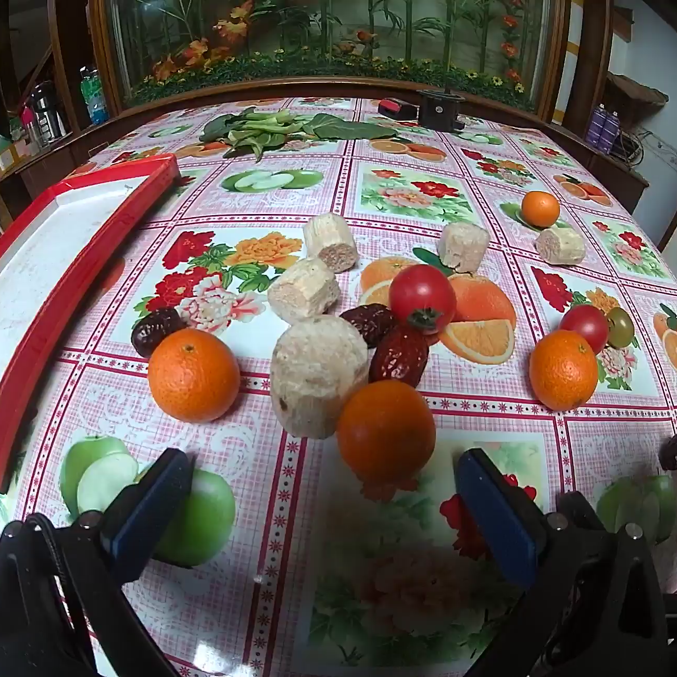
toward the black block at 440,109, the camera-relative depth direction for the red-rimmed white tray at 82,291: farther
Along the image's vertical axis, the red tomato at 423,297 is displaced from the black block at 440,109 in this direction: down.
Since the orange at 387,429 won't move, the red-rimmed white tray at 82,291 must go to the right in the image to meet it.
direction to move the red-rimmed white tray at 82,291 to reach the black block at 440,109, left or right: right
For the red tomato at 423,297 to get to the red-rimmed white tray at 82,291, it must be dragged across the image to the left.
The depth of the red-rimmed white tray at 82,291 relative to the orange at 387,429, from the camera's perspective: farther.
